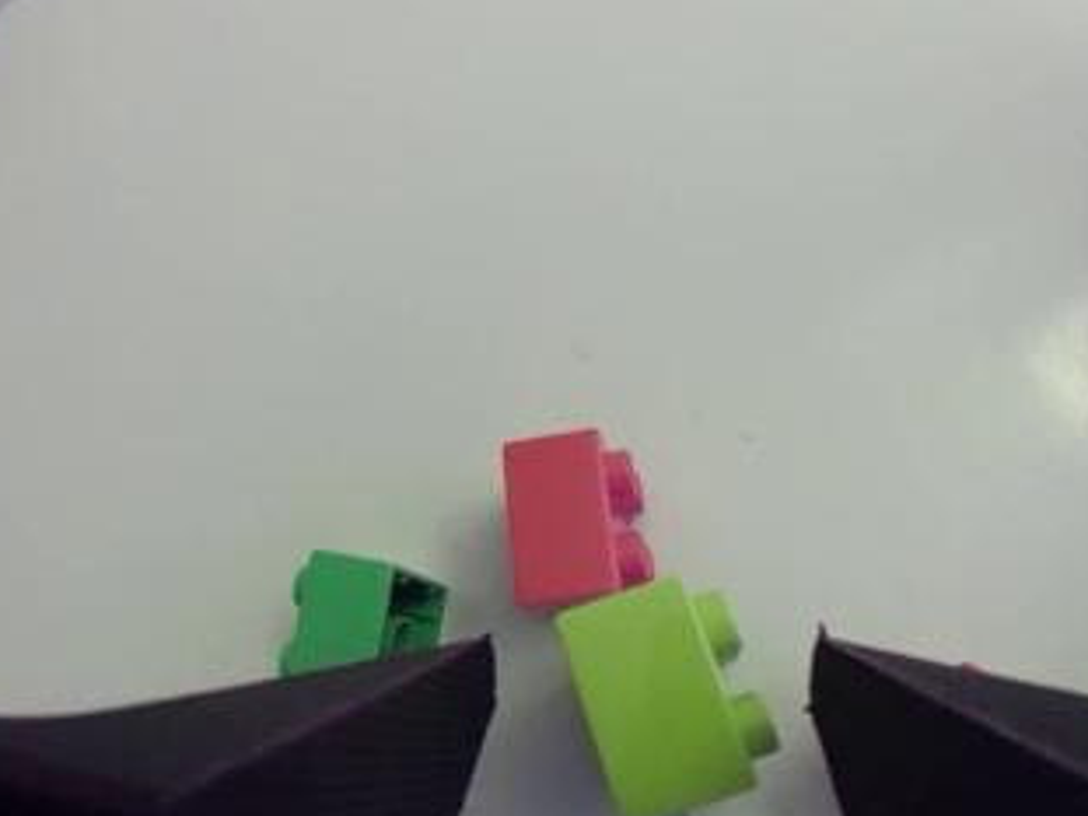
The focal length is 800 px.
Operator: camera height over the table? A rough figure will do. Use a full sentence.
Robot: The lens's height over the table is 169 mm.
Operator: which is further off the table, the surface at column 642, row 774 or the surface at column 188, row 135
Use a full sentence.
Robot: The one that's higher is the surface at column 642, row 774.
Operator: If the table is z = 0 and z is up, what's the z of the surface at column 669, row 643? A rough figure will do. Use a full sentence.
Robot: Relative to the table, the height of the surface at column 669, row 643 is 63 mm.
